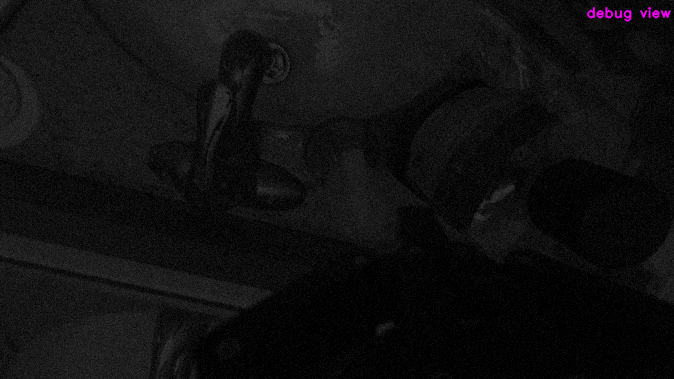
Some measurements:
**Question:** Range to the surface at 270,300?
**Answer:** 0.103 m

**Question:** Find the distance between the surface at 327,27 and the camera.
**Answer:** 0.387 m

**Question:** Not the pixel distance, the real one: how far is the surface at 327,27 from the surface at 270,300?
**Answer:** 0.341 m

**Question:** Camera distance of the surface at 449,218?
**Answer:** 0.256 m

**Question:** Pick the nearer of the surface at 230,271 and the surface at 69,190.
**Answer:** the surface at 230,271

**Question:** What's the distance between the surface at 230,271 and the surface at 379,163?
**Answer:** 0.195 m

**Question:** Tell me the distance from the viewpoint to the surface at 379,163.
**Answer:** 0.425 m

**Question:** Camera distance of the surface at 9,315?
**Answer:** 0.439 m

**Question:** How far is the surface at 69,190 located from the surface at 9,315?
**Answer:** 0.191 m

